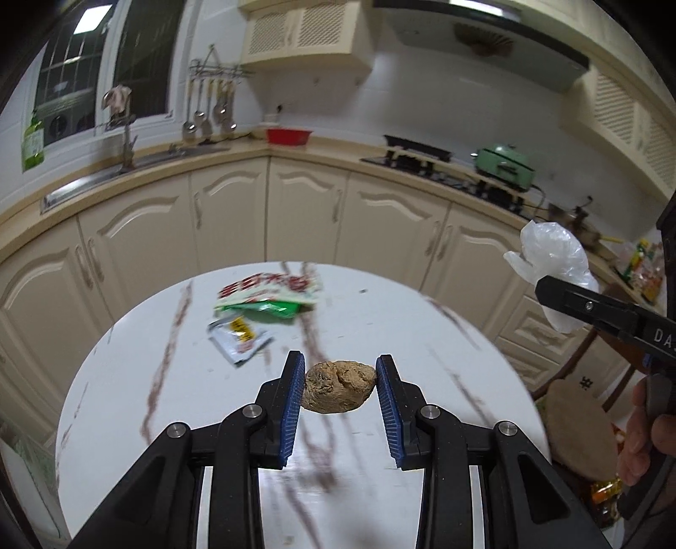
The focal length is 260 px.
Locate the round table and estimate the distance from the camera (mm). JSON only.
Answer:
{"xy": [127, 380], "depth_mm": 228}

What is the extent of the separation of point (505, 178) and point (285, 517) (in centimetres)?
114.7

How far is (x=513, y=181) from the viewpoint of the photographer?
32.16 inches

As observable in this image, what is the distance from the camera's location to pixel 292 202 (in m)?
1.215

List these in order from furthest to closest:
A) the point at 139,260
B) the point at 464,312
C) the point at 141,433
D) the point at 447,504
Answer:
the point at 464,312 → the point at 139,260 → the point at 141,433 → the point at 447,504

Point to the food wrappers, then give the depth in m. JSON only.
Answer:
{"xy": [262, 310], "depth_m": 0.349}

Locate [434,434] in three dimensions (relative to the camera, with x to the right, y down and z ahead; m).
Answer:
(0.029, 0.041, 0.071)

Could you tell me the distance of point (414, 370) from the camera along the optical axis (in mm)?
313

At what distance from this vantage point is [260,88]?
1375 mm

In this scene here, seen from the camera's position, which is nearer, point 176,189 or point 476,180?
point 176,189

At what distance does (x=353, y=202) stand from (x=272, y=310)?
2.812 feet

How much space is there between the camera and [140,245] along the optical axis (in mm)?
693

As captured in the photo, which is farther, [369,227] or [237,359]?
[369,227]

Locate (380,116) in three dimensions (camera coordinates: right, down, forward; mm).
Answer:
(242, -1050, 1309)

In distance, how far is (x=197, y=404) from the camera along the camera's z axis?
233 mm

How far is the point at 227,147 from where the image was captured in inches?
42.36

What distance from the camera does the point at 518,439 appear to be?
6.0 centimetres

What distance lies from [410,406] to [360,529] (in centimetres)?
17.1

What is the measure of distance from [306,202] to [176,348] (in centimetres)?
102.6
